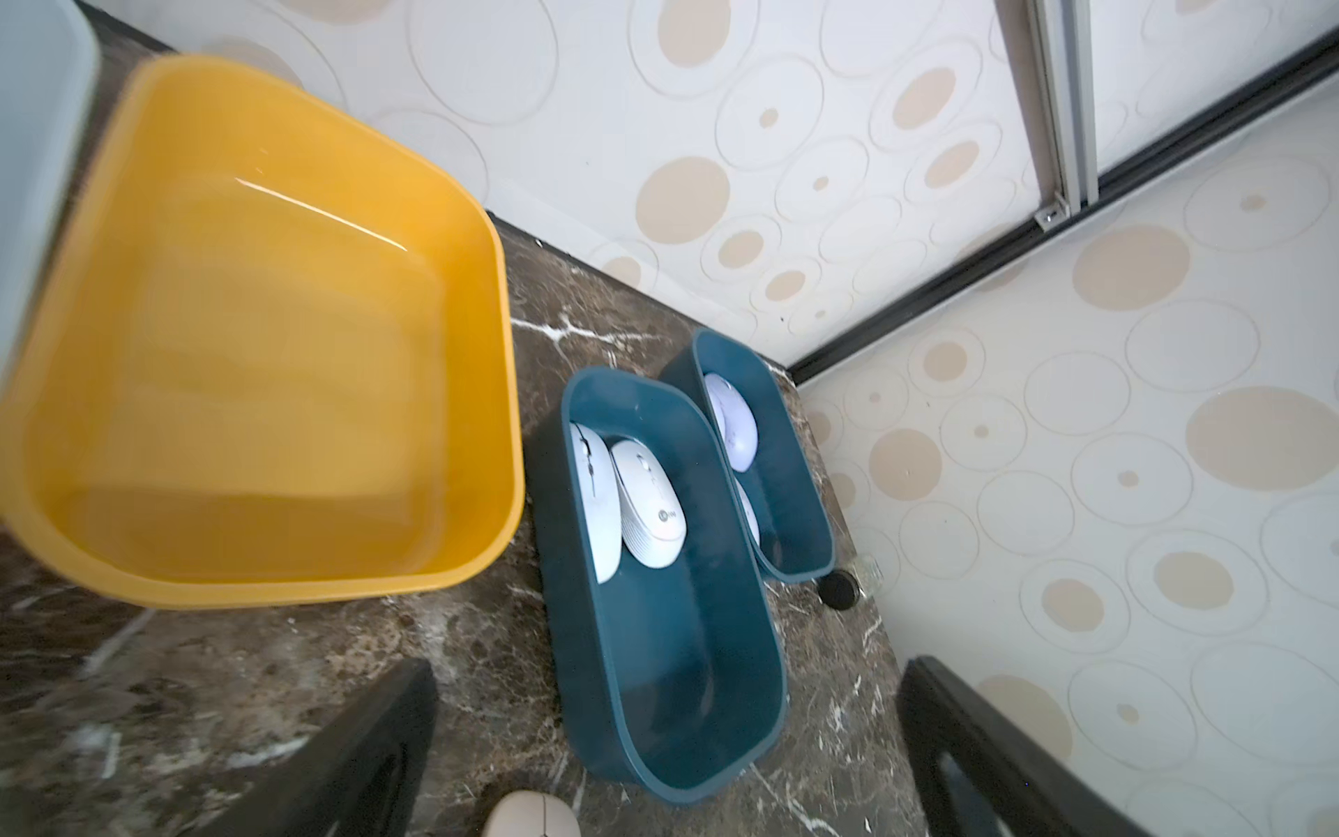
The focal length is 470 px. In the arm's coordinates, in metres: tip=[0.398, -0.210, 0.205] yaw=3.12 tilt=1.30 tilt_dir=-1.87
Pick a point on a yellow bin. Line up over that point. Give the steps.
Yellow bin: at (262, 425)
Where the gripper would land: (345, 770)
Gap right in the picture ≈ -0.090 m
Gap up in the picture ≈ 0.120 m
Picture right, in the arm's axes = (cos(yaw), sin(yaw)) = (cos(3.12), sin(3.12)) = (-1.000, 0.022)
Picture up, in the arm's axes = (-sin(yaw), cos(yaw)) = (-0.022, -1.000)
Move = gap right * picture right + gap up * picture up = -0.090 * (-1.000, 0.022) + 0.120 * (-0.022, -1.000) = (0.087, -0.122) m
New position = tip + move = (0.398, -0.210) + (0.087, -0.122) = (0.485, -0.332) m
Distance to move = sqrt(0.087^2 + (-0.122)^2) = 0.150 m
Lined up before moving (within 0.02 m)? 0.150 >= 0.02, so no
